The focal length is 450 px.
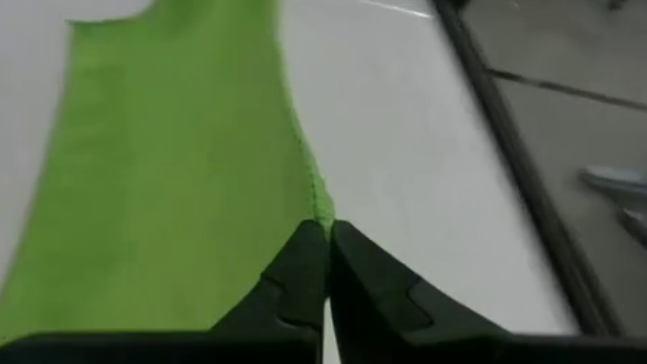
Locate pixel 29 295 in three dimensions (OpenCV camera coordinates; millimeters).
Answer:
(-190, 74, 273)

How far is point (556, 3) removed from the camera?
3258 millimetres

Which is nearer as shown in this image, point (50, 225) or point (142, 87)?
point (50, 225)

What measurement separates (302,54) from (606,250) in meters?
1.810

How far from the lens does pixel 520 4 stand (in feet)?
9.947

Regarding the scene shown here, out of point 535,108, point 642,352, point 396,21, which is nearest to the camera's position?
point 642,352

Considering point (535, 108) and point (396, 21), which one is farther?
point (535, 108)

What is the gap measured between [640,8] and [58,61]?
461.4 cm

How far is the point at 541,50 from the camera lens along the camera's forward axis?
2.728 meters

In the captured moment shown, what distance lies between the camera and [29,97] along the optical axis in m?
0.359

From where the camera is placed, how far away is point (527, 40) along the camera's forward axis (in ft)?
8.990

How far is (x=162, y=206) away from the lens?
328 millimetres

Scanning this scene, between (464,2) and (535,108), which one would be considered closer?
(464,2)

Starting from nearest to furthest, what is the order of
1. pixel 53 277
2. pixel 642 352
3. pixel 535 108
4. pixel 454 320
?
pixel 642 352 < pixel 454 320 < pixel 53 277 < pixel 535 108

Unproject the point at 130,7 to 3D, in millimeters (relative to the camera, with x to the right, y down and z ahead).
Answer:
(-216, -195, 469)

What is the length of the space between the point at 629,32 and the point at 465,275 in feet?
12.556

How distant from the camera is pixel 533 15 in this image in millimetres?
2992

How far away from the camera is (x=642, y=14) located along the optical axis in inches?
146.36

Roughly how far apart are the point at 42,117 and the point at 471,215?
41.6cm

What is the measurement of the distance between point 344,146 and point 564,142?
2114mm

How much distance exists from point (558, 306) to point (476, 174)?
0.152 meters

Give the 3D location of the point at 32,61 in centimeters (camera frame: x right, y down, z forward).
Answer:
(-26.9, -11.1, 38.1)

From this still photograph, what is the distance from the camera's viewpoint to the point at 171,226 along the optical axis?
321mm
